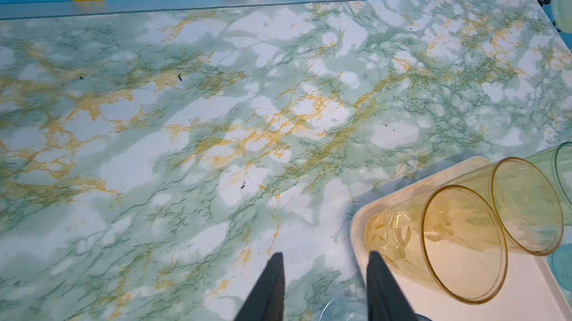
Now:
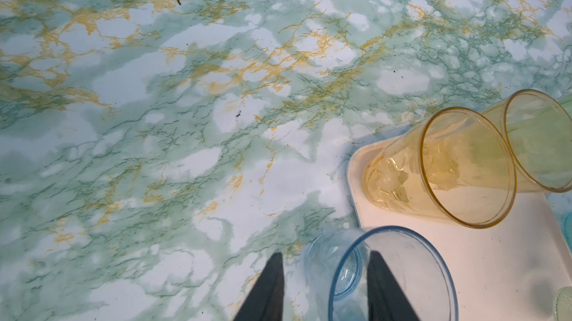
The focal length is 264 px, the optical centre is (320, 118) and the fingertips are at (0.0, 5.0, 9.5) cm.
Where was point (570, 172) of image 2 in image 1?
[551, 233]
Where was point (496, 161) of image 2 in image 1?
[487, 230]
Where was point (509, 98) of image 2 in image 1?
[495, 166]
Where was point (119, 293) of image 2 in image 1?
out of view
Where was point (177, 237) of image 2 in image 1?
out of view
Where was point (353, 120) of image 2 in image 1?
[352, 179]
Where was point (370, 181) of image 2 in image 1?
[373, 244]
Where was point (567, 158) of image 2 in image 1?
[547, 218]
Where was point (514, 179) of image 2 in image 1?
[504, 248]
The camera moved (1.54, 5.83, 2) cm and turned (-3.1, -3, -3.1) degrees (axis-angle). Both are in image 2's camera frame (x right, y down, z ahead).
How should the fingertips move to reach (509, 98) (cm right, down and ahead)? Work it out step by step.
Match in image 1: (495, 166)
Lens distortion: small
Without the rotation = (495, 166) rotated by (3.1, 3, 3.1) degrees = (511, 163)
Shift in y = 163 - 98 = 65 px
Pixels from centre = 163 - 118 = 45 px
Depth = (focal length × move down - pixels from centre × move ahead) / shift = (264 × 5.83 - 45 × 2) / 65 = (1539.12 - 90) / 65 = 1449.12 / 65 = 22.3 cm
Right of the camera ≈ 16.0 cm
Down from the camera ≈ -1.5 cm
Offset = (right, down, depth) - fingertips = (16.0, -1.5, 22.3) - (0.0, 5.0, 9.5) = (16.0, -6.5, 12.8) cm
Between the fingers? no
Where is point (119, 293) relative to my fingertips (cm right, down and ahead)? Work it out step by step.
Match in image 1: out of view, so can't triangulate
Estimated depth ≈ 23.1 cm
Right of the camera ≈ -17.8 cm
Down from the camera ≈ 14.5 cm
Offset = (right, down, depth) - fingertips = (-17.8, 14.5, 23.1) - (0.0, 5.0, 9.5) = (-17.8, 9.5, 13.6) cm
Between the fingers? no
